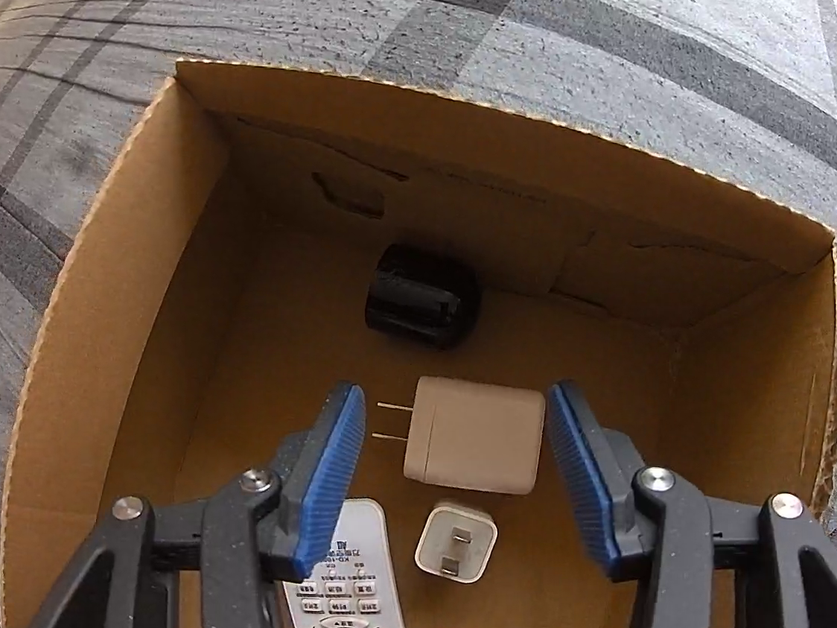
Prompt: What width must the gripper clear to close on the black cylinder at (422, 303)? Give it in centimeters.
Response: About 4.3cm, judging by the image.

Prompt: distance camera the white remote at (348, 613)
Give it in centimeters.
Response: Looks like 14.1cm.

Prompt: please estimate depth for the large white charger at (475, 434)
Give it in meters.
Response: Its depth is about 0.162m.

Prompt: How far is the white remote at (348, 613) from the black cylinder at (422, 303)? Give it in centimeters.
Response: It's about 13.0cm.

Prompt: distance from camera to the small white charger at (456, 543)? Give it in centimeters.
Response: 14.7cm, roughly.

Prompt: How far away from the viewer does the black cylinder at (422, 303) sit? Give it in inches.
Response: Its depth is about 6.9in.

